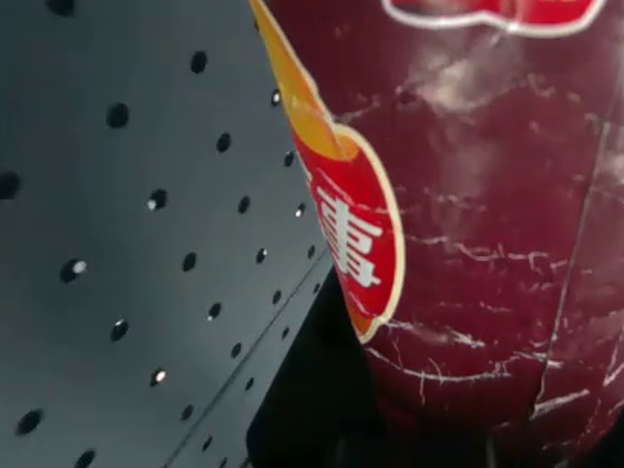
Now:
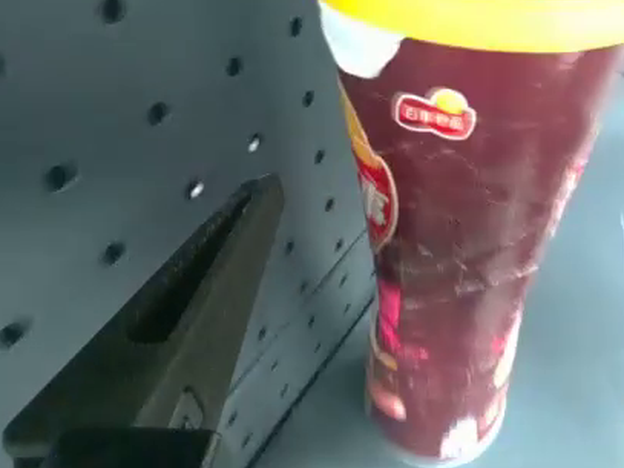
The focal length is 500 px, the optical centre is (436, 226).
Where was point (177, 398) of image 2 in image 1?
on the gripper
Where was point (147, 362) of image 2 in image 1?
on the gripper
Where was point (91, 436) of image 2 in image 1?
on the gripper
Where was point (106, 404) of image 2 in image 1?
on the gripper
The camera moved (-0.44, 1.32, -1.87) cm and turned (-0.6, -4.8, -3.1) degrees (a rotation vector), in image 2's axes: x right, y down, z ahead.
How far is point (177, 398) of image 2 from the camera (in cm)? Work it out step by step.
In image 1: it moves with the camera, so can't triangulate
Estimated depth ≈ 7.6 cm
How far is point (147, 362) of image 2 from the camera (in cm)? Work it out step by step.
In image 1: it moves with the camera, so can't triangulate
Estimated depth ≈ 7.4 cm
